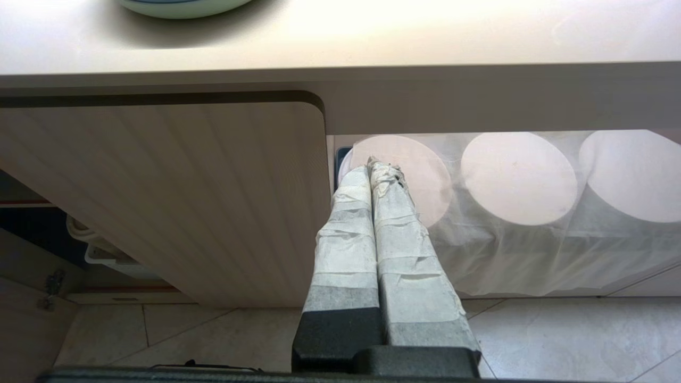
What is the distance between the camera and the cabinet door seen at column 186, row 202 (cm)? Number only.
48.1
Please estimate how far the cabinet door seen at column 186, row 202 lies from pixel column 670, row 231. Give it in cm. Number only.
91.9
What's nearer the camera in this picture, pixel column 304, row 257 or pixel column 537, row 48?
pixel column 537, row 48
What is the true 3D distance from pixel column 304, row 257 to pixel column 603, row 276 (cm)? Number only.
74.8
Quick one: depth of pixel column 670, row 231 (cm)? Number only.
69.1
